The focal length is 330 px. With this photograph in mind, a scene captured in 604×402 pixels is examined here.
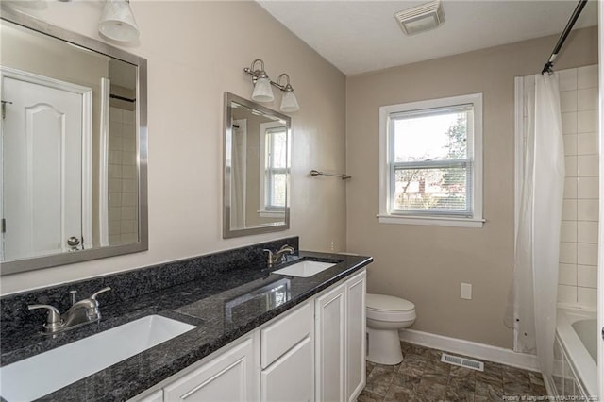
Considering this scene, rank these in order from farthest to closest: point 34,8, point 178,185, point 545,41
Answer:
point 545,41, point 178,185, point 34,8

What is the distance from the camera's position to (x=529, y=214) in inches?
87.3

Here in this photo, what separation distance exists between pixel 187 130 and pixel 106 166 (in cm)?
43

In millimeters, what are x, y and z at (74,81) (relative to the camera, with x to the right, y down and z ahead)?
(-789, -413, 1135)

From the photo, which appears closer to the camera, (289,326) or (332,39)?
(289,326)

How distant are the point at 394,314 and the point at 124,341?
187cm

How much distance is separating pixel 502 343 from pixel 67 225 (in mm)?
2913

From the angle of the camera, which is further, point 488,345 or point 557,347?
point 488,345

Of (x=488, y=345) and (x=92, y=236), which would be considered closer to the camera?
(x=92, y=236)

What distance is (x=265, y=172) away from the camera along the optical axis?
213cm

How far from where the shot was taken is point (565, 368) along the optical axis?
5.60 feet

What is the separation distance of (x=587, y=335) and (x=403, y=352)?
47.8 inches

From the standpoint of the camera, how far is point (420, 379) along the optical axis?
7.47 ft

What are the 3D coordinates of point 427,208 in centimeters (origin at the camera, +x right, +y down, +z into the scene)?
(108, 6, 284)

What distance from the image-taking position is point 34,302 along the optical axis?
997 millimetres

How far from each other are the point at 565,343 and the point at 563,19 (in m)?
2.02

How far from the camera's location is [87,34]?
117cm

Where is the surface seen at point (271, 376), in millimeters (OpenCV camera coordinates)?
(-111, 634, 1187)

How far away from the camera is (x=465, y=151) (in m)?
2.69

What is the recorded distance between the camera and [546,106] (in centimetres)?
215

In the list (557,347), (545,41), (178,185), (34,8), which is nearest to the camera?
(34,8)

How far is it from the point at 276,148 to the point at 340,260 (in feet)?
2.80

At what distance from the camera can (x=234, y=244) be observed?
1.85m
